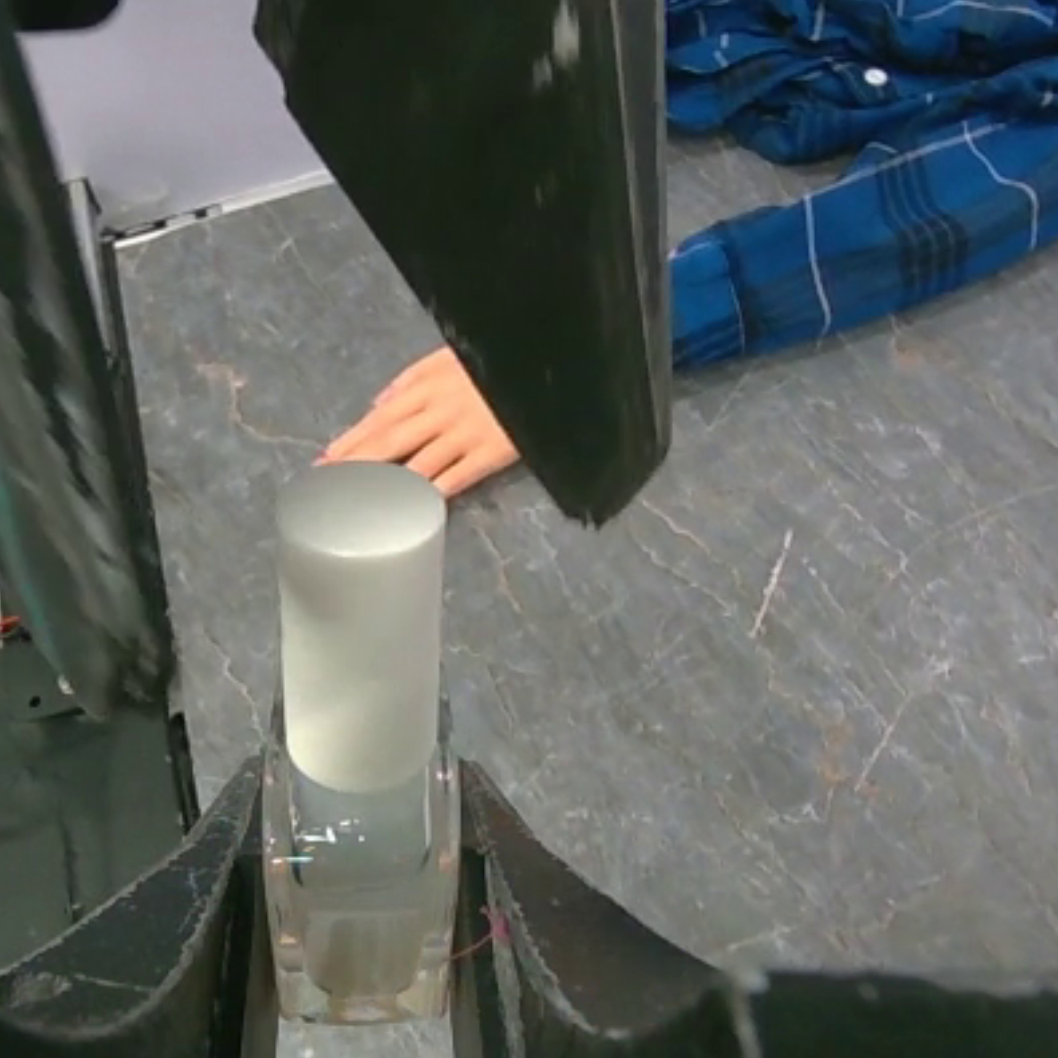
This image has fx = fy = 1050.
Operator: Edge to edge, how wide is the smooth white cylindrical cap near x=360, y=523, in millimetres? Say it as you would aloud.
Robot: fourteen millimetres
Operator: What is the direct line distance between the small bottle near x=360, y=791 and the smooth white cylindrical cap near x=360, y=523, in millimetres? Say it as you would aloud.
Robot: twenty-eight millimetres
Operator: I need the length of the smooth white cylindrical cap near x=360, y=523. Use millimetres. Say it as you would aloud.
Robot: thirty-two millimetres
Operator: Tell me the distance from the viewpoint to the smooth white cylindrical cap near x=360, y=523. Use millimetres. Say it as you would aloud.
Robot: ninety-two millimetres
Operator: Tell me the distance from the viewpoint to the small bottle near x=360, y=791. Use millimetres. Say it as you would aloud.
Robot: one hundred four millimetres
